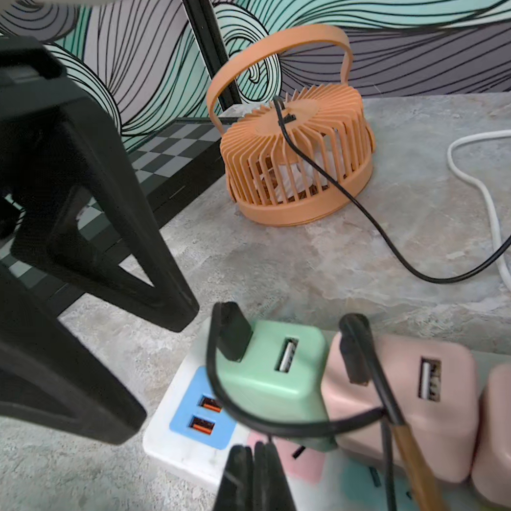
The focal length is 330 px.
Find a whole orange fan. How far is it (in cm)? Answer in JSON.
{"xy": [294, 163], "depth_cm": 27.6}
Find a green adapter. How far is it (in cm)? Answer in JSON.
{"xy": [269, 384], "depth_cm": 10.9}
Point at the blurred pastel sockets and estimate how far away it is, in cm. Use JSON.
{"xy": [303, 466], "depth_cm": 13.0}
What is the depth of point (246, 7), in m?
0.51
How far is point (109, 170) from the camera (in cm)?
10.4
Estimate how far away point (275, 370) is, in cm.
11.1
